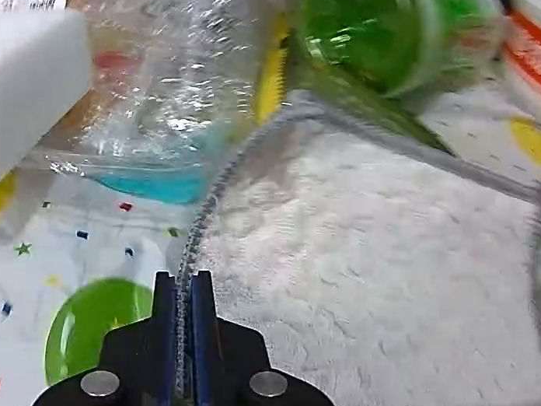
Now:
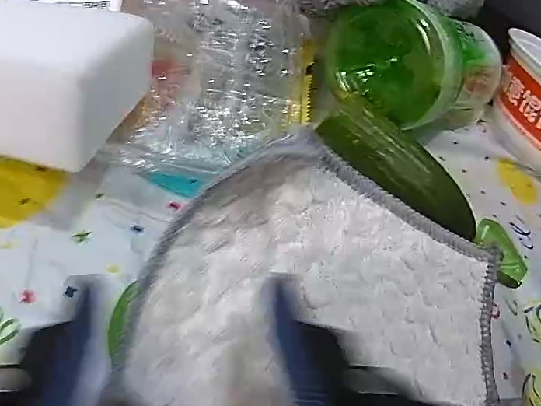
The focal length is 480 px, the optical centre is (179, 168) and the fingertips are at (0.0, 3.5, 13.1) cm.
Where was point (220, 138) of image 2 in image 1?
[171, 129]
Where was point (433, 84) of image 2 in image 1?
[417, 43]
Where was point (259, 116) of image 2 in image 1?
[212, 100]
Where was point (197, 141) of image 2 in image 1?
[145, 135]
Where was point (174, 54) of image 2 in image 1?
[125, 45]
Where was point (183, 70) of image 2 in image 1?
[134, 60]
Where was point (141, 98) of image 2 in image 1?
[83, 96]
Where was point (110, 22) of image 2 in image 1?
[34, 22]
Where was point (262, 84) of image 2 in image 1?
[216, 65]
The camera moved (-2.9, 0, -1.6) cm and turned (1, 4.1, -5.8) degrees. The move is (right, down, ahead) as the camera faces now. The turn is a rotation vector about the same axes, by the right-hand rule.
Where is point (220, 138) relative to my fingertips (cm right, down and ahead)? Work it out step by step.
Same point in image 1: (171, 129)
Lens distortion: small
Without the rotation = (171, 129) rotated by (-1, -4.1, 5.8) degrees = (140, 135)
Shift in x = 140 − 220 = -80 px
Pixels from centre = 140 − 179 = -39 px
Depth = (focal length × move right − pixels from centre × move ahead) ÷ shift = (480 × (-2.9) − (-39) × (-1.6)) ÷ (-80) = (-1392 − 62.4) ÷ (-80) = -1454.4 ÷ (-80) = 18.2 cm
Right of the camera = (x − centre x) × depth ÷ focal length = (220 − 179) × 18.2 ÷ 480 = 1.6 cm
Down from the camera = (y − centre y) × depth ÷ focal length = (138 − 168) × 18.2 ÷ 480 = -1.1 cm
From the fingertips = (right, down, depth) − fingertips = (1.6, -1.1, 18.2) − (0.0, 3.5, 13.1) = (1.6, -4.6, 5.1) cm
Between the fingers? no
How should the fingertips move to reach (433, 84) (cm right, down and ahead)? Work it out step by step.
Same point in image 1: (417, 43)
Lens distortion: too large to triangulate
Estimated depth ≈ 19.0 cm
Right of the camera ≈ 11.3 cm
Down from the camera ≈ -3.7 cm
From the fingertips = (right, down, depth) − fingertips = (11.3, -3.7, 19.0) − (0.0, 3.5, 13.1) = (11.3, -7.2, 5.9) cm
Between the fingers? no
